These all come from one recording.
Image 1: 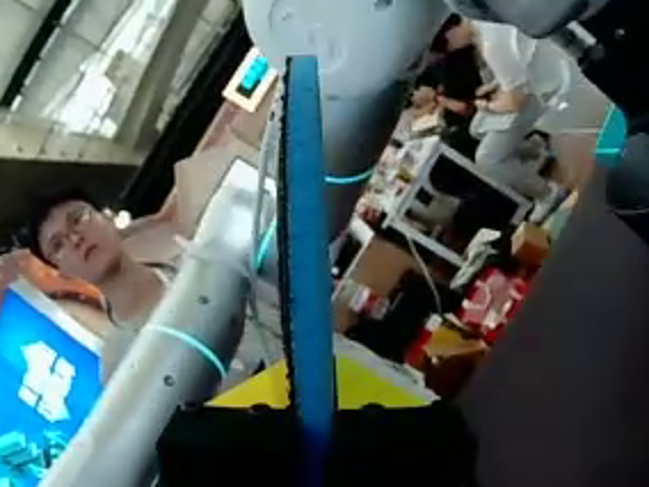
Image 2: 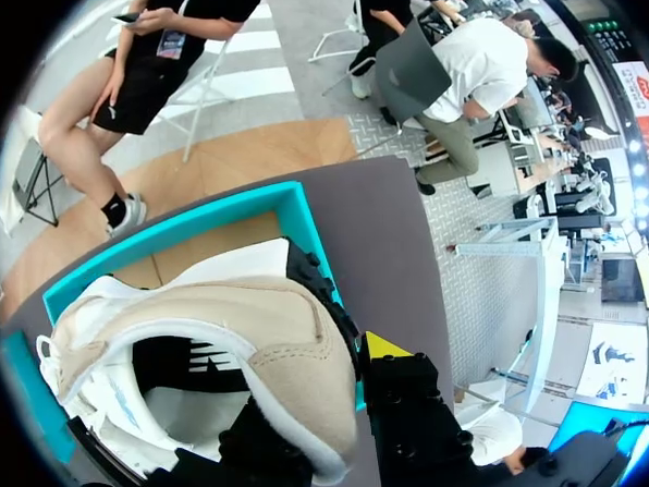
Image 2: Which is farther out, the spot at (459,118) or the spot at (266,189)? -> spot at (459,118)
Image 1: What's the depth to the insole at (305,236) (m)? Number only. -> 0.097
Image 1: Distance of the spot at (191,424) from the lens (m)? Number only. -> 0.085
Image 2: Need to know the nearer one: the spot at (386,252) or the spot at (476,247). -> spot at (386,252)
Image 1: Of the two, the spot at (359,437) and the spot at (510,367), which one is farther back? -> spot at (510,367)
